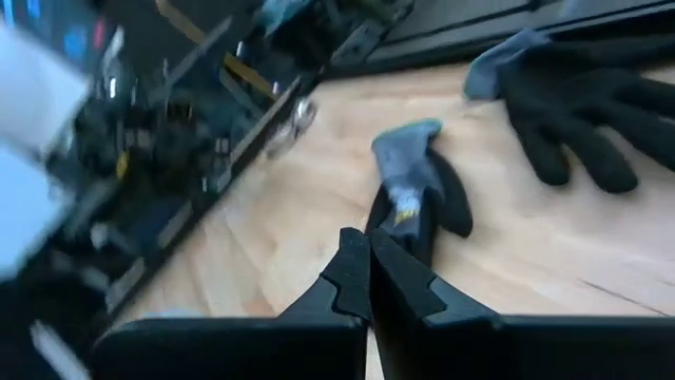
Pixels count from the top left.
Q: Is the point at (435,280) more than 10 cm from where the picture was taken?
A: No.
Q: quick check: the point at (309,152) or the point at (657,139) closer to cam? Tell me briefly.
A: the point at (657,139)
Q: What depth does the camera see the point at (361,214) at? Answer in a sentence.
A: It's about 37.4 cm away.
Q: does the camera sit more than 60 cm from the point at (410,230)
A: No.
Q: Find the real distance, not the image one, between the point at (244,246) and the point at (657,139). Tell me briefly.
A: 47.1 cm or so.
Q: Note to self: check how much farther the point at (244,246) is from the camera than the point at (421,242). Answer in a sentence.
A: The gap is 24.4 cm.
